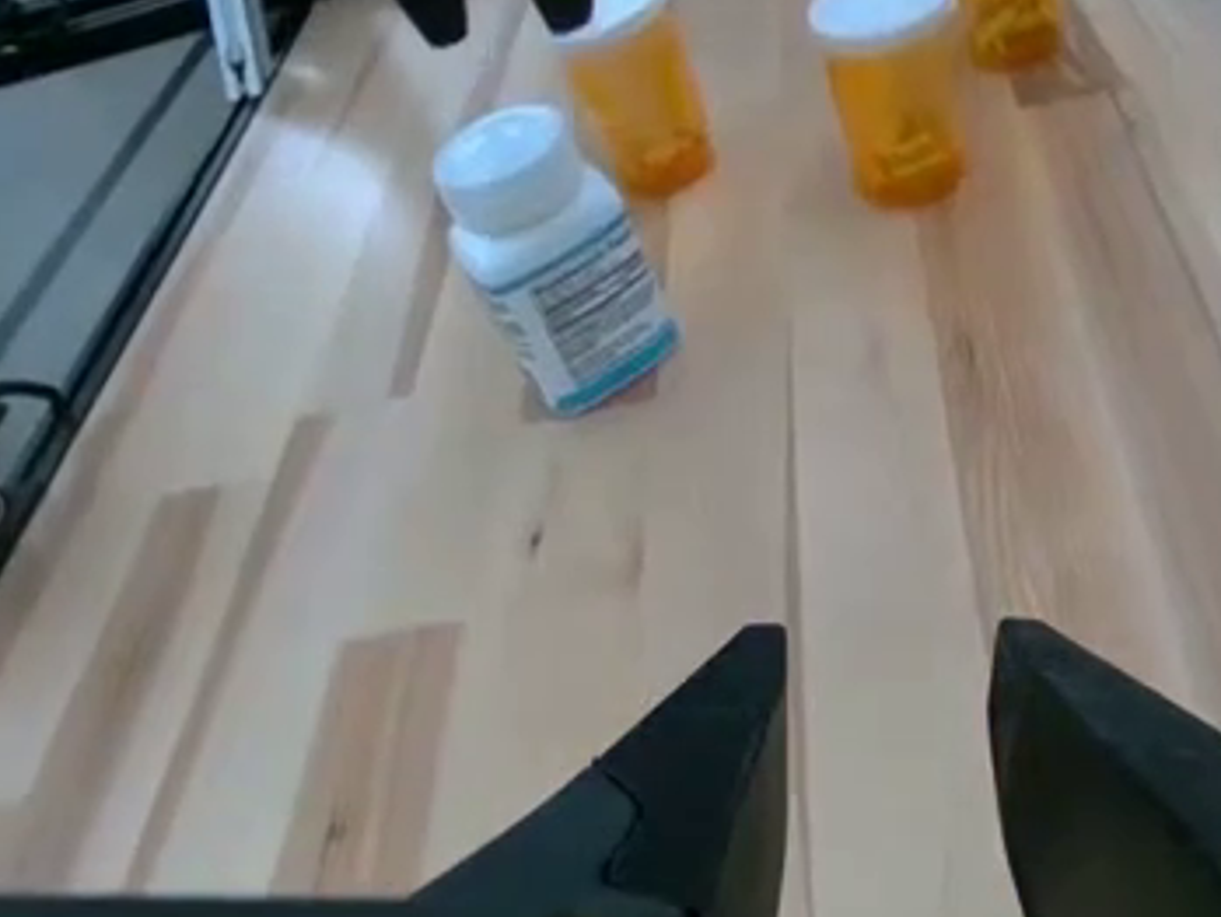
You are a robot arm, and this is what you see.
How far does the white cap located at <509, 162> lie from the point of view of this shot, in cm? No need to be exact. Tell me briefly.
The depth is 31 centimeters.
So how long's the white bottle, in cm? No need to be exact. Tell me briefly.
Roughly 9 centimeters at its longest.
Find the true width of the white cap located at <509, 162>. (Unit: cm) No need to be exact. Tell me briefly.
Roughly 4 centimeters.
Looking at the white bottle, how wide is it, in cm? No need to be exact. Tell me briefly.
Looks like 5 centimeters.
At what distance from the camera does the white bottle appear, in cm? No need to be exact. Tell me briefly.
Its depth is about 32 centimeters.
